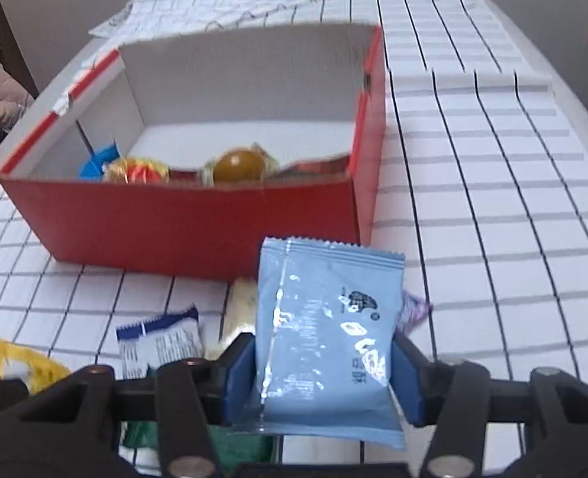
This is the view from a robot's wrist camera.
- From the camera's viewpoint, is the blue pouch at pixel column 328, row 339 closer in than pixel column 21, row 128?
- Yes
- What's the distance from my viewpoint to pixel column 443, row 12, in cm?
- 61.6 cm
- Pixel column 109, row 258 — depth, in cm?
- 34.2 cm
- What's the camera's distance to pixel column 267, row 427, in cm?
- 11.7 cm
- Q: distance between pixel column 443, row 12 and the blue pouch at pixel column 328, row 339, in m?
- 0.666 m
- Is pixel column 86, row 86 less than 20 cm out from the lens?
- No
